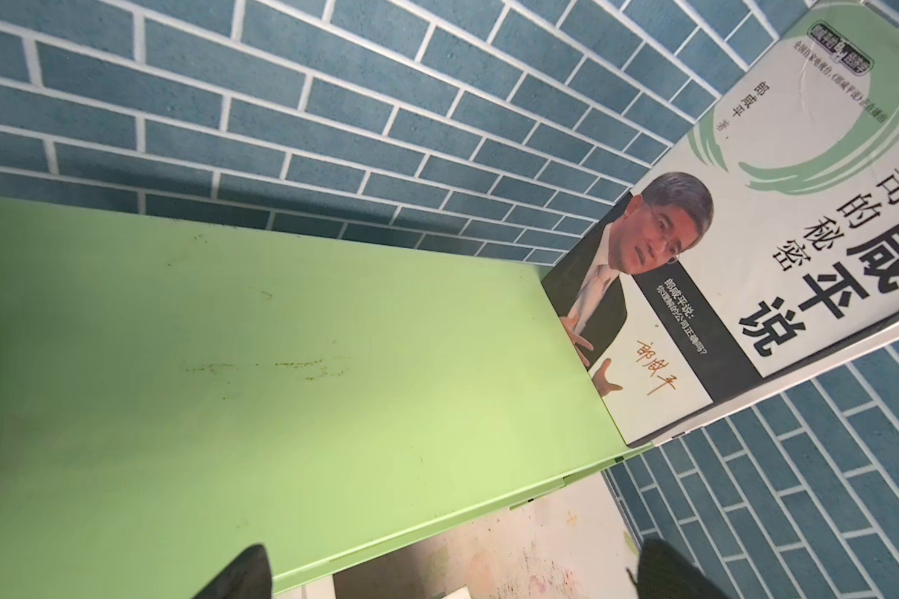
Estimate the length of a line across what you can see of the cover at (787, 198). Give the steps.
Actual size ≈ 16.1 cm
Opposite edges: (731, 90), (858, 334)
Size in the image = √((858 − 731)² + (334 − 90)²) = 275 px
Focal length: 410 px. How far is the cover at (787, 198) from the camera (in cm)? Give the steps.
Distance = focal length × actual size / size in the image = 410 × 16.1 / 275 = 24.0 cm
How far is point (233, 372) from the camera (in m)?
0.215
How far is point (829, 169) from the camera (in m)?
0.234
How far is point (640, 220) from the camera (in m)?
0.317
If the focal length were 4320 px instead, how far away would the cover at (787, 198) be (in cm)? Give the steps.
Distance = focal length × actual size / size in the image = 4320 × 16.1 / 275 = 252.9 cm
